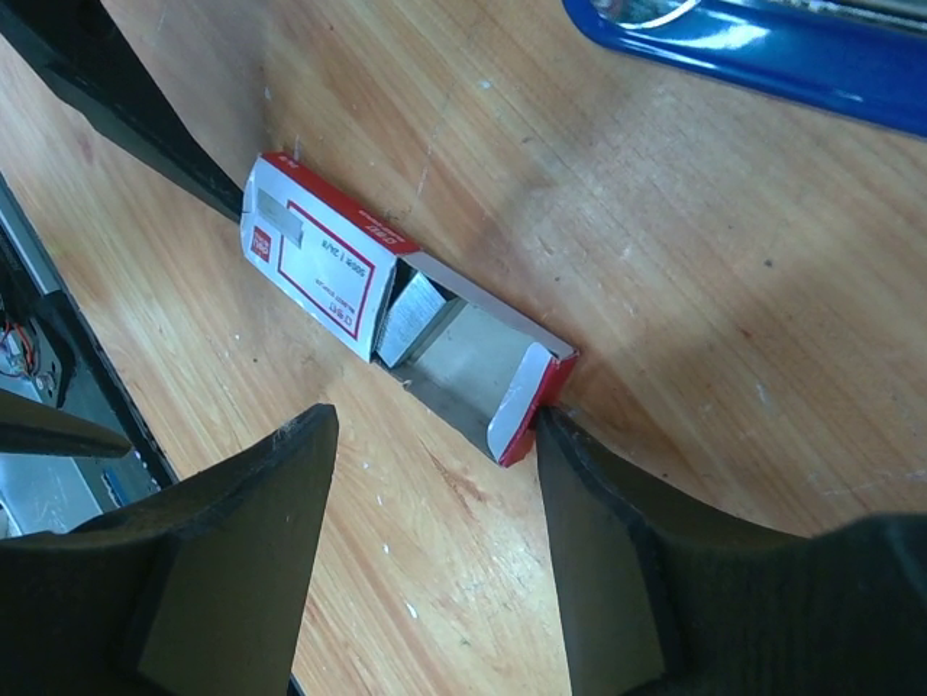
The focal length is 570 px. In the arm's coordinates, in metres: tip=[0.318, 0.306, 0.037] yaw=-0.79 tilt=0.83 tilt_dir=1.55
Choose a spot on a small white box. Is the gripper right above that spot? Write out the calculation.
Small white box: at (471, 355)
Going straight down, the gripper lands at: (470, 399)
Gap right in the picture ≈ -0.001 m
Gap up in the picture ≈ 0.013 m
Picture right, in the arm's axes = (cos(yaw), sin(yaw)) = (cos(-0.79), sin(-0.79)) = (0.704, -0.710)
Picture up, in the arm's axes = (-sin(yaw), cos(yaw)) = (0.710, 0.704)
Move = gap right × picture right + gap up × picture up = -0.001 × (0.704, -0.710) + 0.013 × (0.710, 0.704) = (0.009, 0.010) m
Target = tip + move = (0.318, 0.306) + (0.009, 0.010) = (0.327, 0.316) m
Length of the move = √(0.009² + 0.010²) = 0.013 m
Lined up (within 0.02 m)? 0.013 < 0.02, so yes
